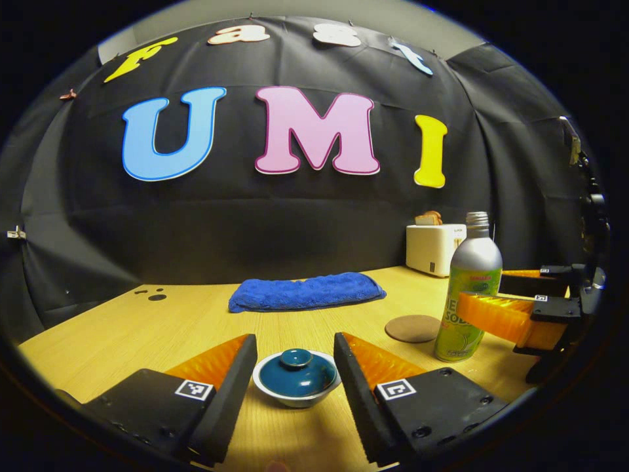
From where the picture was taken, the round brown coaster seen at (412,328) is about 26.0 centimetres away.
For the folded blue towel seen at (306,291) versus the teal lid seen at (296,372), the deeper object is the folded blue towel.
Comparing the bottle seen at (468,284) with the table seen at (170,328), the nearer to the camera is the bottle.
